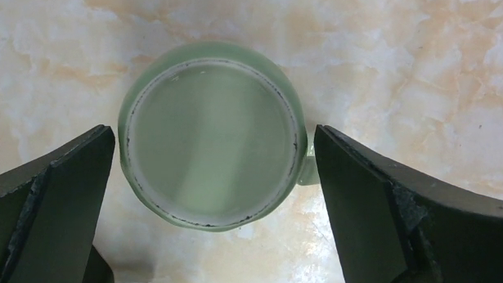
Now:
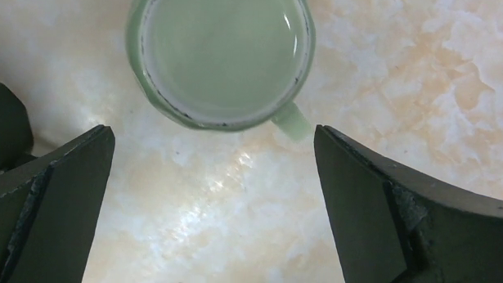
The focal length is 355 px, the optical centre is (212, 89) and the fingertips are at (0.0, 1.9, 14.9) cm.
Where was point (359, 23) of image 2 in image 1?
[355, 26]
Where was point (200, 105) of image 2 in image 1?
[216, 210]
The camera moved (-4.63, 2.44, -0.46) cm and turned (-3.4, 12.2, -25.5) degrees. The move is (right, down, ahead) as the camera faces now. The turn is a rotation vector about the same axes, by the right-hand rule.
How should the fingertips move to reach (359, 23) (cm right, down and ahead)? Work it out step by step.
In image 1: (355, 26)
Lens distortion: small
Without the rotation = (355, 26) rotated by (3.4, -12.2, 25.5) degrees = (292, 58)
Disparity in x = 292 − 359 = -67 px
Pixels from centre = 292 − 212 = 80 px
Depth = (focal length × move right − pixels from centre × move ahead) / disparity = (355 × (-4.63) − 80 × (-0.46)) / (-67) = (-1643.65 − (-36.8)) / (-67) = -1606.85 / (-67) = 24.0 cm
Right of the camera = (x − centre x) × depth / focal length = (359 − 212) × 24.0 / 355 = 9.9 cm
Down from the camera = (y − centre y) × depth / focal length = (23 − 89) × 24.0 / 355 = -4.5 cm
Offset = (right, down, depth) − fingertips = (9.9, -4.5, 24.0) − (0.0, 1.9, 14.9) = (9.9, -6.4, 9.1) cm
Would closing now pinch that exact spot? no
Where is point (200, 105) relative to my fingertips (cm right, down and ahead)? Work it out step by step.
In image 1: (216, 210)
Lens distortion: small
Without the rotation = (216, 210) rotated by (3.4, -12.2, 25.5) degrees = (93, 164)
Disparity in x = 93 − 200 = -107 px
Pixels from centre = 93 − 212 = -119 px
Depth = (focal length × move right − pixels from centre × move ahead) / disparity = (355 × (-4.63) − (-119) × (-0.46)) / (-107) = (-1643.65 − 54.74) / (-107) = -1698.39 / (-107) = 15.9 cm
Right of the camera = (x − centre x) × depth / focal length = (200 − 212) × 15.9 / 355 = -0.5 cm
Down from the camera = (y − centre y) × depth / focal length = (105 − 89) × 15.9 / 355 = 0.7 cm
Offset = (right, down, depth) − fingertips = (-0.5, 0.7, 15.9) − (0.0, 1.9, 14.9) = (-0.5, -1.2, 1.0) cm
Would closing now pinch that exact spot? maybe
